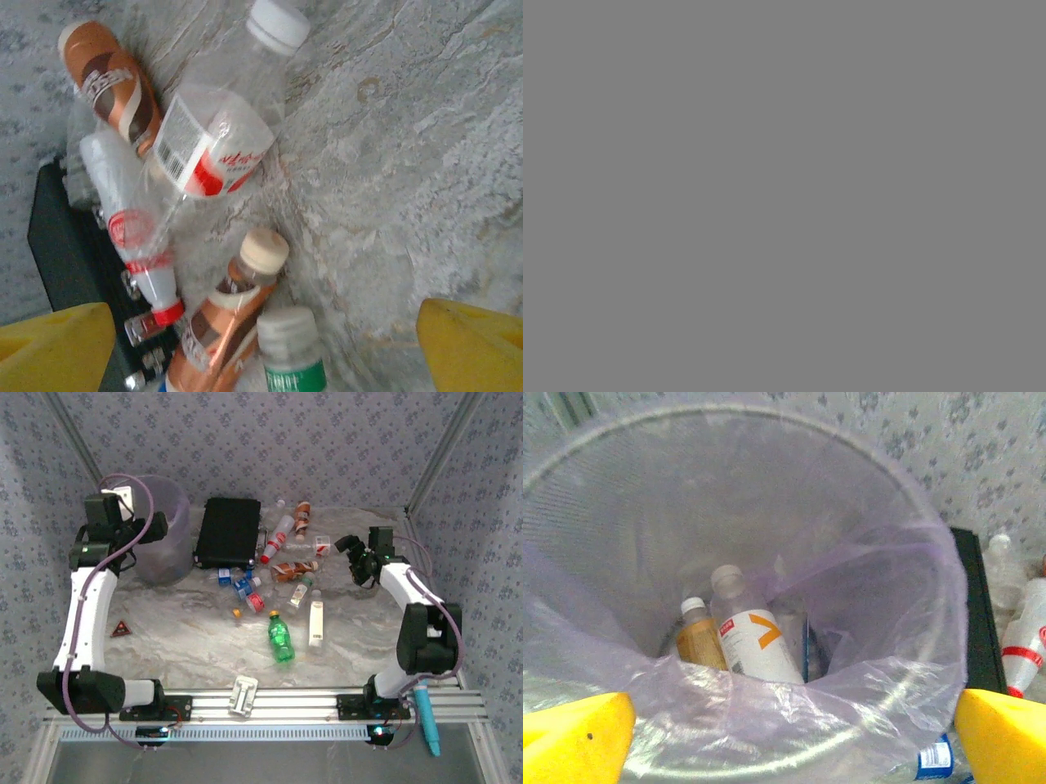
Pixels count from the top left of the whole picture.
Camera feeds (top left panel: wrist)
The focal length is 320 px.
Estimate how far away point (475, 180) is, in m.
0.149
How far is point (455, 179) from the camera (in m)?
0.154
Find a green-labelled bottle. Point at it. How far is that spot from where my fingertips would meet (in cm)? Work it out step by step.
Where the fingertips would meet: at (266, 317), depth ≈ 9.3 cm
Green-labelled bottle: at (290, 355), depth ≈ 20.1 cm
Forward = object depth - fingertip depth = 20.1 - 9.3 = 10.8 cm
Right of the fingertips ≈ 1.7 cm
Down from the fingertips ≈ 6.6 cm
Total distance = √(forward² + right² + down²) = √(10.8² + 1.7² + 6.6²) = 12.8 cm
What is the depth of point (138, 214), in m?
0.308
